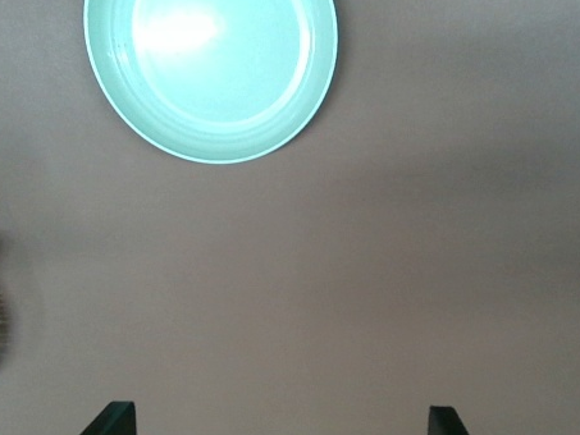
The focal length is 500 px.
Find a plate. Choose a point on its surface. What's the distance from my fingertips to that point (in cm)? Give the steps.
Where the fingertips would meet: at (282, 434), depth ≈ 16.4 cm
Plate: at (211, 30), depth ≈ 40.4 cm
Forward = object depth - fingertip depth = 40.4 - 16.4 = 24.0 cm
Right of the fingertips ≈ -7.3 cm
Down from the fingertips ≈ -24.0 cm
Total distance = √(forward² + right² + down²) = √(24.0² + (-7.3)² + (-24.0)²) = 34.7 cm
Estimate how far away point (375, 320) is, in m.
0.52
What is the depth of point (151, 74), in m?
0.42
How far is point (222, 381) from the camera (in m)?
0.55
